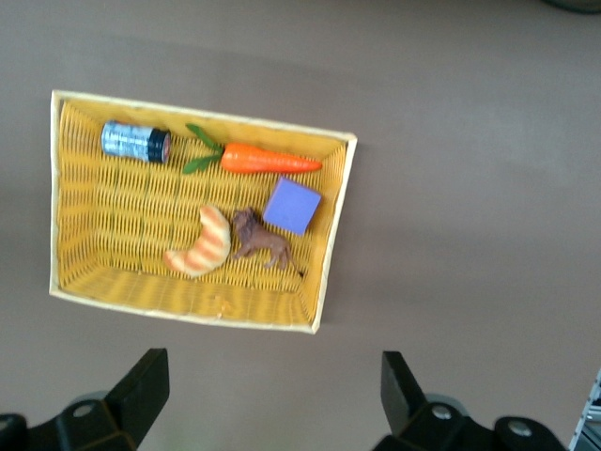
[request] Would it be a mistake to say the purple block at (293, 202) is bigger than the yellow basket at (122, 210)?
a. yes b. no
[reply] a. yes
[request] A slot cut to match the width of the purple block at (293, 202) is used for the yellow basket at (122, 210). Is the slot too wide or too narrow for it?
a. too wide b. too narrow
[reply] b. too narrow
